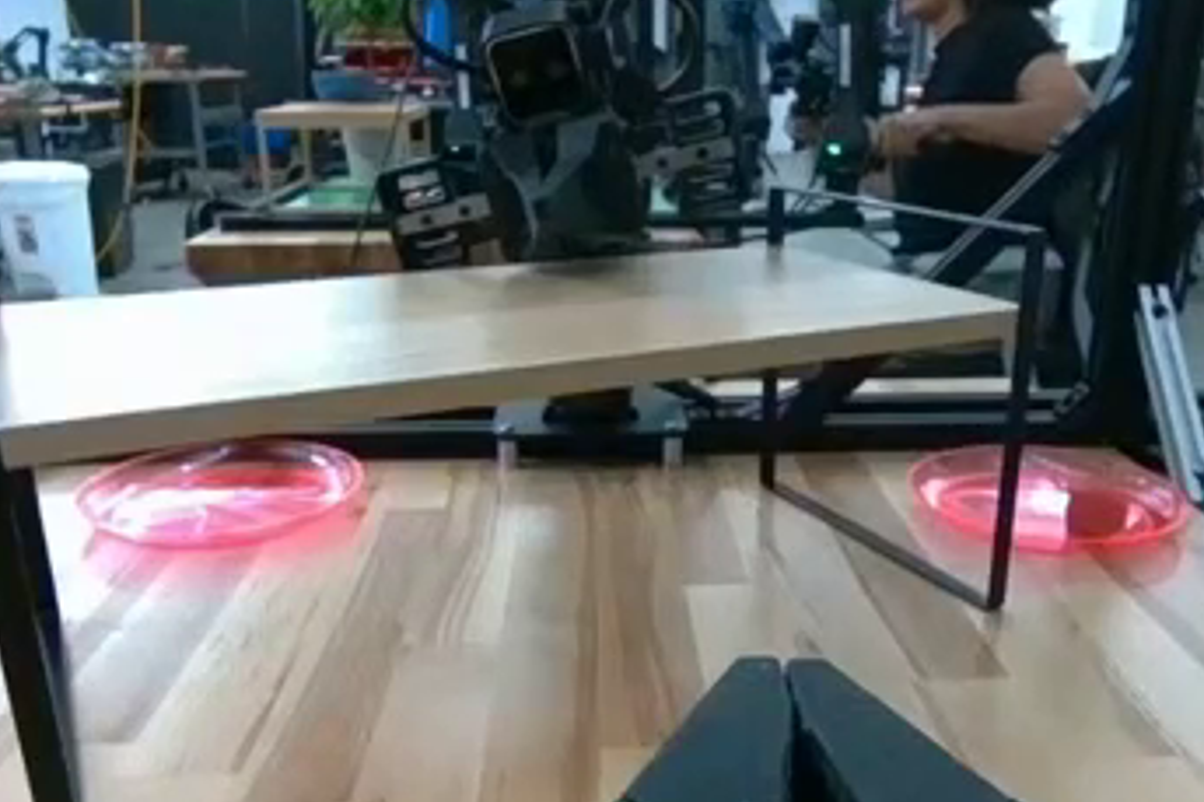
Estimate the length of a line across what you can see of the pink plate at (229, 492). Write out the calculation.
Real size ≈ 15.4 cm
Opposite edges: (86, 513), (360, 476)
Size in the image = √((360 − 86)² + (513 − 476)²) = 276 px
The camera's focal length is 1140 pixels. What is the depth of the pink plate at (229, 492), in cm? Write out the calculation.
Depth = focal length × real size / size in the image = 1140 × 15.4 / 276 = 63.6 cm
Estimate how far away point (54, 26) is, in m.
4.76
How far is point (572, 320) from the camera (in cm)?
44.1
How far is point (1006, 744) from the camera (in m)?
0.44
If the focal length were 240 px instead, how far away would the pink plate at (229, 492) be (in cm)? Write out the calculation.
Depth = focal length × real size / size in the image = 240 × 15.4 / 276 = 13.4 cm
